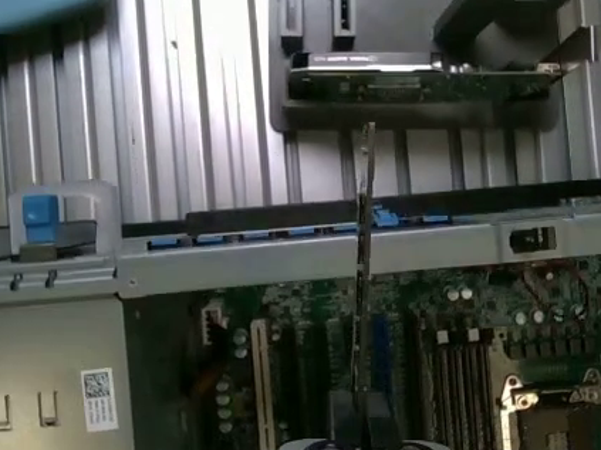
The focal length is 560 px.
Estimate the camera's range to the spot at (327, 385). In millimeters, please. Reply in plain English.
385 mm.

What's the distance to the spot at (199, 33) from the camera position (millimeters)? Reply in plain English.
The camera is 397 mm from the spot at (199, 33).

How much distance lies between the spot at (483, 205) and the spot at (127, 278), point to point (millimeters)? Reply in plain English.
It comes to 254 mm.

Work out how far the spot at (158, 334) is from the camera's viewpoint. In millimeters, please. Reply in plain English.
Maybe 286 mm.

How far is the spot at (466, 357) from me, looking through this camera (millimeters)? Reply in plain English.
Depth: 383 mm.

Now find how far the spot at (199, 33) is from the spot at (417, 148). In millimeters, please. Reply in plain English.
177 mm

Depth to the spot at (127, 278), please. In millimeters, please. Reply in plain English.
That's 232 mm.

